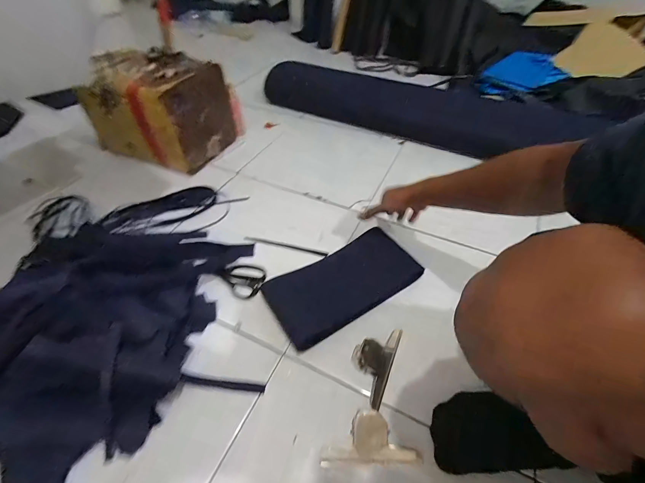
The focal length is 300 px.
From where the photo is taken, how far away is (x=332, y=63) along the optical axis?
1.75 m

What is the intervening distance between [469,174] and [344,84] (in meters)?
1.00

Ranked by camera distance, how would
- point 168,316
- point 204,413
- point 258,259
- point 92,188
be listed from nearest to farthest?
1. point 204,413
2. point 168,316
3. point 258,259
4. point 92,188

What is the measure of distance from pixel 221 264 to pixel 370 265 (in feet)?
1.04

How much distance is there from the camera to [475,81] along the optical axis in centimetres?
122.3

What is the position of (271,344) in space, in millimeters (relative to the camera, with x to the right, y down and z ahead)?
(-92, 184, 538)

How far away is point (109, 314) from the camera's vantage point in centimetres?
49.3

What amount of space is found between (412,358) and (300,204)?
1.538 ft

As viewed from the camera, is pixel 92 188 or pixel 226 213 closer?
pixel 226 213

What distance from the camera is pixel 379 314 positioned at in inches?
22.50

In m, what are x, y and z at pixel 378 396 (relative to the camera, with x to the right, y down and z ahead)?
(0.089, 0.246, 0.476)

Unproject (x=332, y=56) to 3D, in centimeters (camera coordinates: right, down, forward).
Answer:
(5.5, -105.1, 171.1)

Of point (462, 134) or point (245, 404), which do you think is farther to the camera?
point (462, 134)

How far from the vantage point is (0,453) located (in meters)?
0.43

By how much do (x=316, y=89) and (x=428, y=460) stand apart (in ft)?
4.53

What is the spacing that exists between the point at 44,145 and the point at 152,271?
67.2 centimetres

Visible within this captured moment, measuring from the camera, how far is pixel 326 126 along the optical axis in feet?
3.63

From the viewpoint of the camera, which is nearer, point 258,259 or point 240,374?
point 240,374

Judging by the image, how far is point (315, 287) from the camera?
1.959ft

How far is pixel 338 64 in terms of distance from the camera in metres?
1.73

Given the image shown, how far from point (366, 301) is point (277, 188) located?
0.41 metres

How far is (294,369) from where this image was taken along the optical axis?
0.51m

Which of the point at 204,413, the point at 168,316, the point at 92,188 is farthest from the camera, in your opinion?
the point at 92,188
